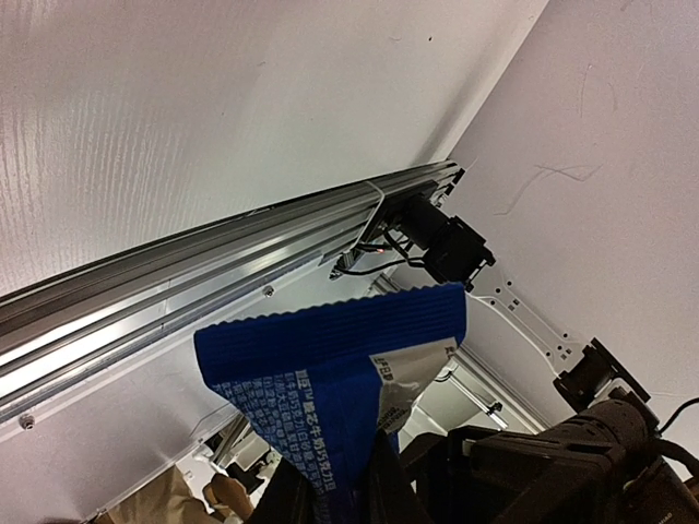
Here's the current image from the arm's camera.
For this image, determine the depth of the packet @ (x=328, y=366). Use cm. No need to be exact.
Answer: I'd estimate 7 cm.
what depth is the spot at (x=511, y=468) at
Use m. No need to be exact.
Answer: 0.13 m from the camera.
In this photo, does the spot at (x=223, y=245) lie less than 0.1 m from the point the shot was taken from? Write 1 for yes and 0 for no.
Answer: 0
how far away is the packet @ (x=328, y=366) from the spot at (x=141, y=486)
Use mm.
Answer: The distance is about 715 mm.
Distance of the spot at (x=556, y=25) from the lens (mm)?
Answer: 464 mm or so.
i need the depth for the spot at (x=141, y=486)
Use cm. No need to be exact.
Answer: Close to 53 cm.
